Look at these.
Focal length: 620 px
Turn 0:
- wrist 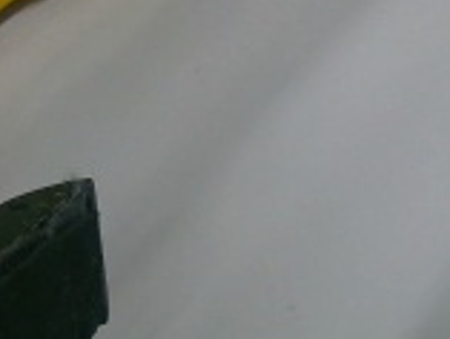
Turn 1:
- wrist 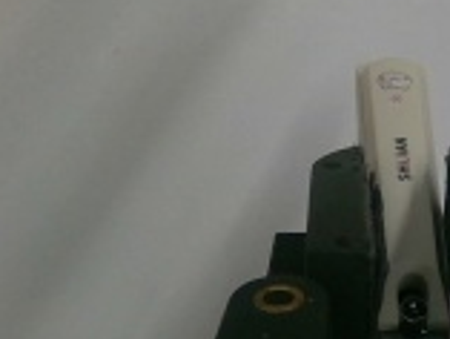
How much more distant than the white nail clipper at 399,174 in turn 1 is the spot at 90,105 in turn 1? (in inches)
Roughly 5.1 inches.
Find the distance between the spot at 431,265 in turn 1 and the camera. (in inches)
Roughly 3.6 inches.
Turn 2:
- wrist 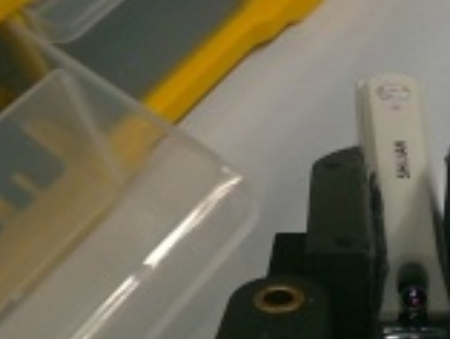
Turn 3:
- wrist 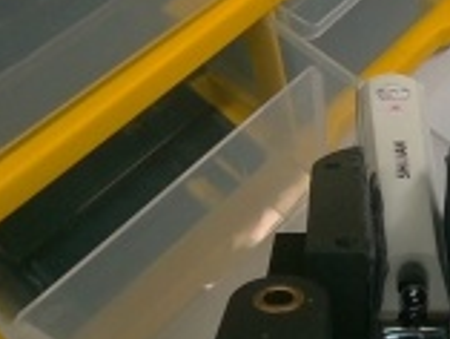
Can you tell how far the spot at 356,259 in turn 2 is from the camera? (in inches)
Roughly 3.0 inches.
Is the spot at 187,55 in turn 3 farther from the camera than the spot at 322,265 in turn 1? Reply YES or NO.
YES.
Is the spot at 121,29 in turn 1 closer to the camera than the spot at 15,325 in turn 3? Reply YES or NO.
NO.
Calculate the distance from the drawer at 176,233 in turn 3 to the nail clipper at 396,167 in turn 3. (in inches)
Roughly 4.2 inches.
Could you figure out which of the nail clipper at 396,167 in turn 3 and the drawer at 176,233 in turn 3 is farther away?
The drawer.
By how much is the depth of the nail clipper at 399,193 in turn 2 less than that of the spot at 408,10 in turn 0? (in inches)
6.1 inches.
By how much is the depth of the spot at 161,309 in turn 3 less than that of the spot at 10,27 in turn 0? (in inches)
2.0 inches.
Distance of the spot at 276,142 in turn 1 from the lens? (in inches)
Roughly 8.4 inches.
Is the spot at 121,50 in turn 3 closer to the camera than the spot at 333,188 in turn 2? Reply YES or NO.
NO.
